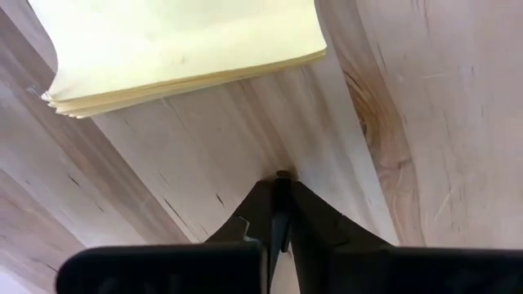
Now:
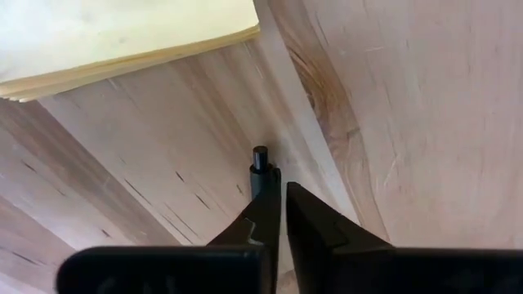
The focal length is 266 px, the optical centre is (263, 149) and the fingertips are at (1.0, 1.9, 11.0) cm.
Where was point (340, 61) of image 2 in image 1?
[397, 88]
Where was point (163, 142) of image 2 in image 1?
[206, 163]
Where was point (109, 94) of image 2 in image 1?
[160, 113]
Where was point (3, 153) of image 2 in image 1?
[52, 167]
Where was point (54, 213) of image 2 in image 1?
[91, 228]
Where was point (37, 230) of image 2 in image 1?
[73, 245]
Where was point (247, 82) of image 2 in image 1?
[297, 106]
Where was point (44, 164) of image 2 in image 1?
[88, 179]
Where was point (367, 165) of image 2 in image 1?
[418, 198]
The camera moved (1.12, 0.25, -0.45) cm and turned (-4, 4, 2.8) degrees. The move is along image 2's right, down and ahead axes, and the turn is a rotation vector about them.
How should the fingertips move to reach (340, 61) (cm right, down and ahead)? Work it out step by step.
In image 1: (397, 88)
Lens distortion: small
Corrected for the turn = (397, 88) rotated by (4, -4, -2.8) degrees = (373, 64)
Disparity in x = 373 − 340 = 33 px
Pixels from centre = 373 − 263 = 110 px
Depth = (focal length × move right − pixels from centre × move ahead) / disparity = (266 × 1.12 − 110 × (-0.45)) / 33 = (297.92 − (-49.5)) / 33 = 347.42 / 33 = 10.5 cm
Right of the camera = (x − centre x) × depth / focal length = (340 − 263) × 10.5 / 266 = 3.0 cm
Down from the camera = (y − centre y) × depth / focal length = (61 − 149) × 10.5 / 266 = -3.5 cm
Offset = (right, down, depth) − fingertips = (3.0, -3.5, 10.5) − (1.0, 1.9, 11.0) = (2.0, -5.4, -0.5) cm
Would closing now pinch that exact spot? no
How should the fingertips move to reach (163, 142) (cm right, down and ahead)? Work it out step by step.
In image 1: (206, 163)
Lens distortion: small
Corrected for the turn = (206, 163) rotated by (4, -4, -2.8) degrees = (187, 148)
Disparity in x = 187 − 163 = 24 px
Pixels from centre = 187 − 263 = -76 px
Depth = (focal length × move right − pixels from centre × move ahead) / disparity = (266 × 1.12 − (-76) × (-0.45)) / 24 = (297.92 − 34.2) / 24 = 263.72 / 24 = 11.0 cm
Right of the camera = (x − centre x) × depth / focal length = (163 − 263) × 11.0 / 266 = -4.1 cm
Down from the camera = (y − centre y) × depth / focal length = (142 − 149) × 11.0 / 266 = -0.3 cm
Offset = (right, down, depth) − fingertips = (-4.1, -0.3, 11.0) − (1.0, 1.9, 11.0) = (-5.1, -2.2, 0.0) cm
Would closing now pinch that exact spot? no
